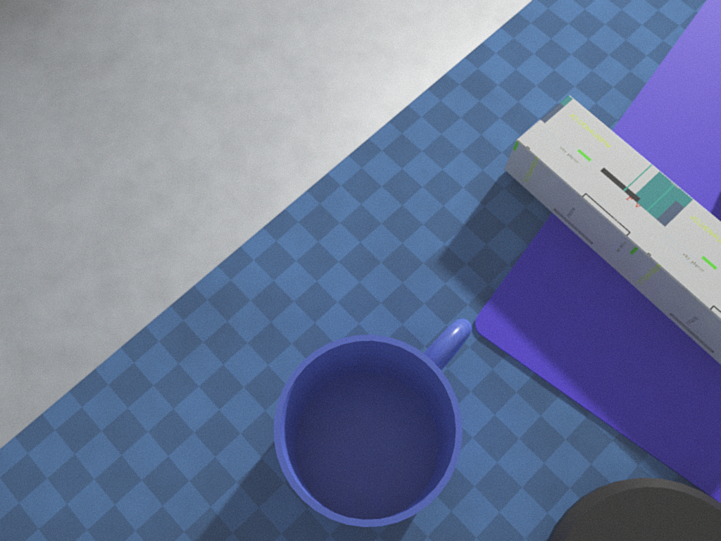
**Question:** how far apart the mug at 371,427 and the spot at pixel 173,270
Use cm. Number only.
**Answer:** 106.3

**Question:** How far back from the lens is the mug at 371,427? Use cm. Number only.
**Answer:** 39.2

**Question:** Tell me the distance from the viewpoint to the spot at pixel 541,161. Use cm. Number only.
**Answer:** 41.1

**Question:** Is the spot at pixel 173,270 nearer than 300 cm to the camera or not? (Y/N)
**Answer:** Y

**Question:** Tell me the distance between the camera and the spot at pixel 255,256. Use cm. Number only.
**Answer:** 43.2

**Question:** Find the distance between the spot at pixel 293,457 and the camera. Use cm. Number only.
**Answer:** 37.4

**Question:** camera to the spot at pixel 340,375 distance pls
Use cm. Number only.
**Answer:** 39.6

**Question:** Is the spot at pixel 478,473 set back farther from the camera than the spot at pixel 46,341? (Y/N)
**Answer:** N

